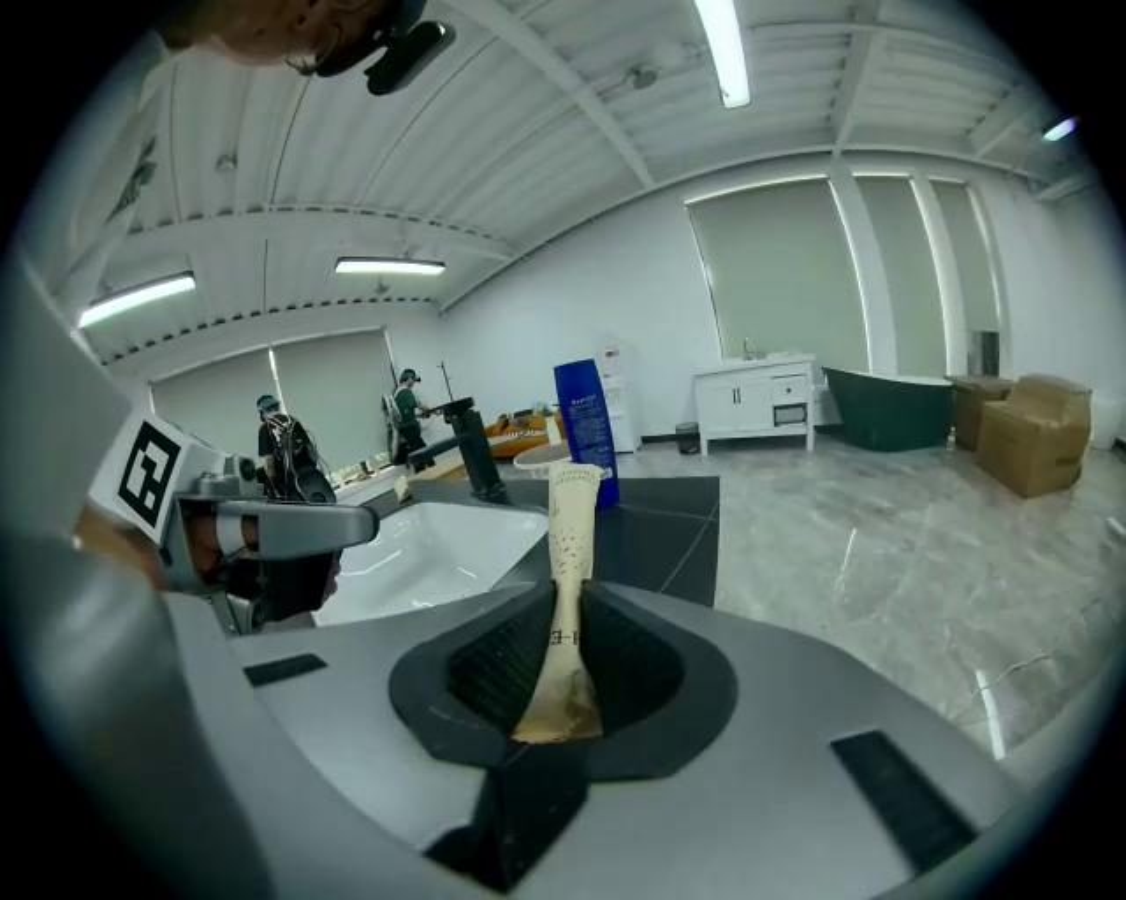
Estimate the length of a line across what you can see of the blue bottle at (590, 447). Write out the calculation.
True size: about 17.8 cm
Endpoints: (575, 363), (602, 508)
Size in pixels = sqrt((602 - 575)^2 + (508 - 363)^2) = 147 px
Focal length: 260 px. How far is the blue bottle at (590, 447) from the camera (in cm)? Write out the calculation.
Depth = focal length * true size / size in pixels = 260 * 17.8 / 147 = 31.5 cm
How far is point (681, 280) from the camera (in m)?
2.305
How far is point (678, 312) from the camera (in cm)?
244.1
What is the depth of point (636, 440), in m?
2.969
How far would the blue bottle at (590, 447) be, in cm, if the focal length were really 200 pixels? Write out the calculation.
Depth = focal length * true size / size in pixels = 200 * 17.8 / 147 = 24.2 cm
